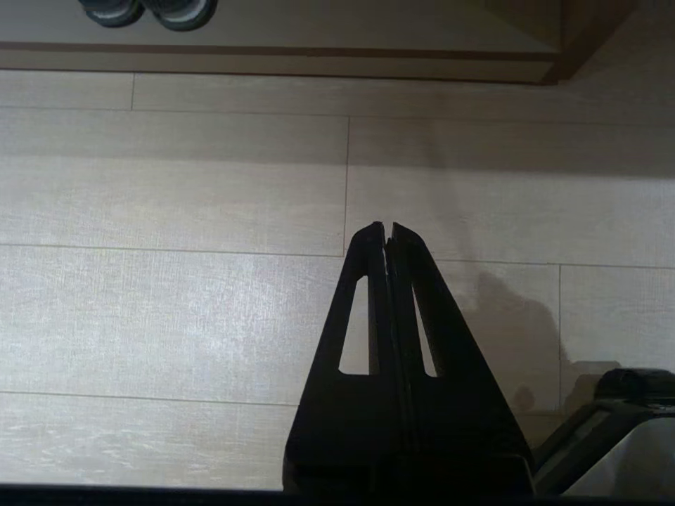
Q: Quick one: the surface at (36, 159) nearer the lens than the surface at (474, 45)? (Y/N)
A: N
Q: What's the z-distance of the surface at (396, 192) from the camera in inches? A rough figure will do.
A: approximately 24 inches
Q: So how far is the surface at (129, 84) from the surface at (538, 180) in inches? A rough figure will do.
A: approximately 23 inches
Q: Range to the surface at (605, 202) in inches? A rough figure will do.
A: approximately 24 inches
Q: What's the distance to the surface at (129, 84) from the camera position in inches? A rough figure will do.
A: approximately 25 inches
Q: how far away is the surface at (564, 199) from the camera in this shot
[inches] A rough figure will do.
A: approximately 24 inches
